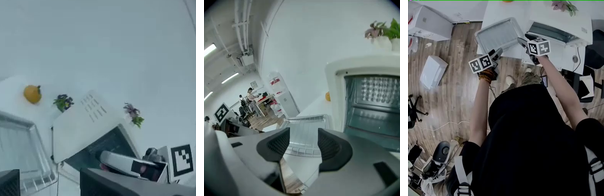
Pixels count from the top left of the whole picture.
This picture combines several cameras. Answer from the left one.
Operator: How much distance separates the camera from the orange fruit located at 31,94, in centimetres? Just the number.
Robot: 46.2
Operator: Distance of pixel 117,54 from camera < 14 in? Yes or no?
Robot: No.
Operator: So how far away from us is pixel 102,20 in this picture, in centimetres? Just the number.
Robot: 60.4
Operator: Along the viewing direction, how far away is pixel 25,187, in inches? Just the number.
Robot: 6.0
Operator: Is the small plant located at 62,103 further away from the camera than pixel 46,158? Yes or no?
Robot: Yes.
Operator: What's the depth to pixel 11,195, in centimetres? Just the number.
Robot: 4.3
